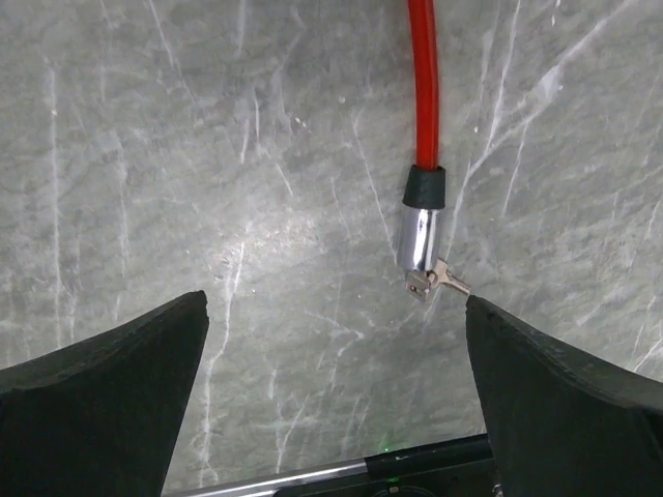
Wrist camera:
Depth-wise, of the spot at (482, 441) and the small silver key near (450, 278), the nearer is the small silver key near (450, 278).
Taking depth into account, the spot at (646, 66) and the small silver key near (450, 278) are 6.6 in apart.
The real-world distance between the spot at (482, 441) and the spot at (595, 44) is approximately 11.7 in.
Between the spot at (646, 66) and the spot at (21, 466), the more distant from the lens is the spot at (646, 66).
Depth-wise, of the spot at (595, 44) and the spot at (204, 360), the nearer is the spot at (595, 44).
